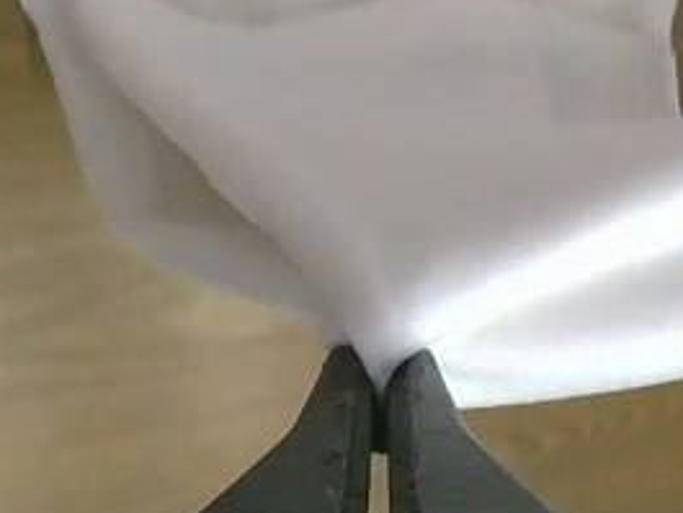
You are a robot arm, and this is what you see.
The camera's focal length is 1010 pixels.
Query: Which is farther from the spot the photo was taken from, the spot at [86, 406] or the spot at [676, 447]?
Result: Ranking the spot at [86, 406] and the spot at [676, 447] by depth, the farther comes out as the spot at [676, 447].
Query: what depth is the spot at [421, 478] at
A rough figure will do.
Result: Seen from the camera, the spot at [421, 478] lies at a depth of 93 millimetres.
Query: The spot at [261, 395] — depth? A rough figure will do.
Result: From the viewpoint of this photo, the spot at [261, 395] is 331 millimetres away.
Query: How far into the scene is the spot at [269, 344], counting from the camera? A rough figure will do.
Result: The distance from the camera to the spot at [269, 344] comes out to 328 millimetres.
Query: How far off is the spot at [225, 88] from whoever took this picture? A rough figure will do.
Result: Measured from the camera, the spot at [225, 88] is 229 millimetres away.
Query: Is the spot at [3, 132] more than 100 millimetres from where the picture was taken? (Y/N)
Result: Y
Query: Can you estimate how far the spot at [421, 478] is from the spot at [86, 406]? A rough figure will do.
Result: The spot at [86, 406] and the spot at [421, 478] sit about 228 millimetres from each other.
